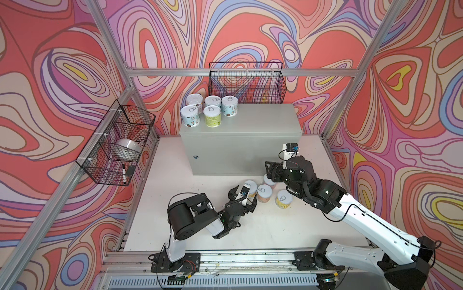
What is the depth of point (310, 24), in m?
0.795
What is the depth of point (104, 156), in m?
0.733
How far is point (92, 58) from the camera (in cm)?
71.0
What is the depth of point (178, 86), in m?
1.000
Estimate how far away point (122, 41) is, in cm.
81.7
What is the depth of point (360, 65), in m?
0.899
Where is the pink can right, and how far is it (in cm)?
(267, 180), 95.0 cm
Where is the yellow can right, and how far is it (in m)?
(283, 199), 0.879 m
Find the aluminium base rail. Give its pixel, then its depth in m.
(151, 269), 0.726 m
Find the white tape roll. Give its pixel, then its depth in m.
(125, 148), 0.707 m
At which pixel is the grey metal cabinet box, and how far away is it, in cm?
(261, 127), 78.5 cm
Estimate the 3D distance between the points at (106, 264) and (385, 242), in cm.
100.1
